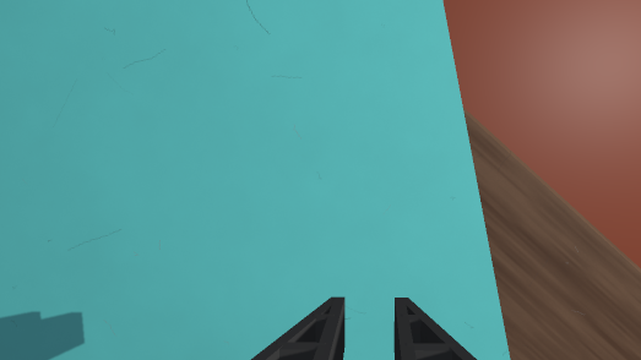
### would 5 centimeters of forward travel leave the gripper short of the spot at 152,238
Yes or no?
yes

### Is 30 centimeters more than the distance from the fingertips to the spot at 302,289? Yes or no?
yes

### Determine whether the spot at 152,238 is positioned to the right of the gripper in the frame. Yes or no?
no

